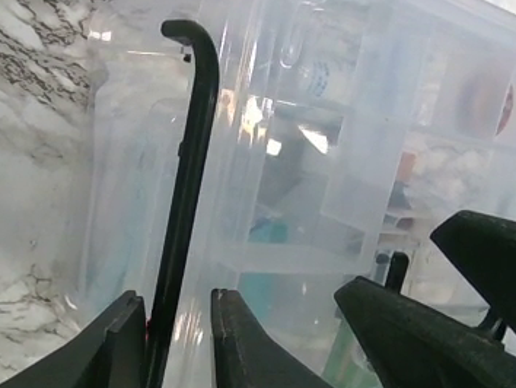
How much lateral travel brings the tool tip in line with the black handle? Tell me briefly.
=> Maybe 0.4 cm right.
Does the TCP fall short of the black handle after 9 cm along its heading? Yes or no?
=> no
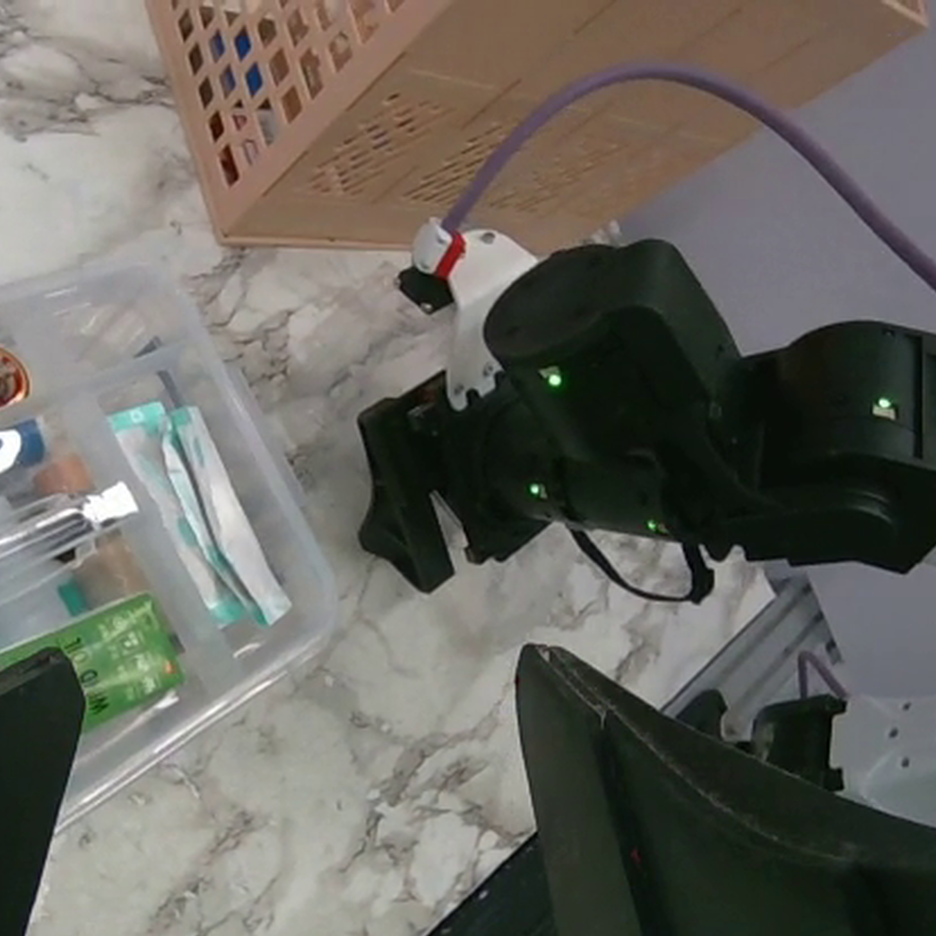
How much lateral travel brings the tool tip in line with the green packet at (120, 654)? Tell me briefly.
=> Maybe 6.2 cm left.
Does the TCP fall short of the green packet at (120, 654) after 20 cm along its heading? Yes or no?
=> no
